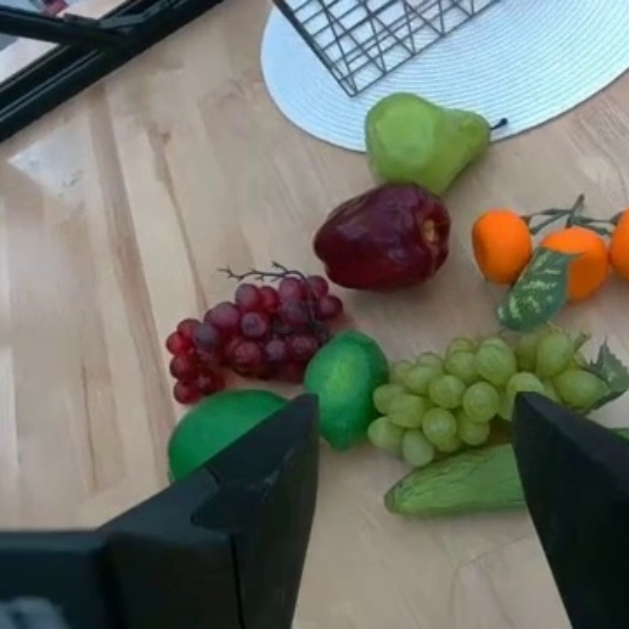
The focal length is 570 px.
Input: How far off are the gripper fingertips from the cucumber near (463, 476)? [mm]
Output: 194 mm
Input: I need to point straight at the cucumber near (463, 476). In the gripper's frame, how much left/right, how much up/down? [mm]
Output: 42 mm to the right, 121 mm down
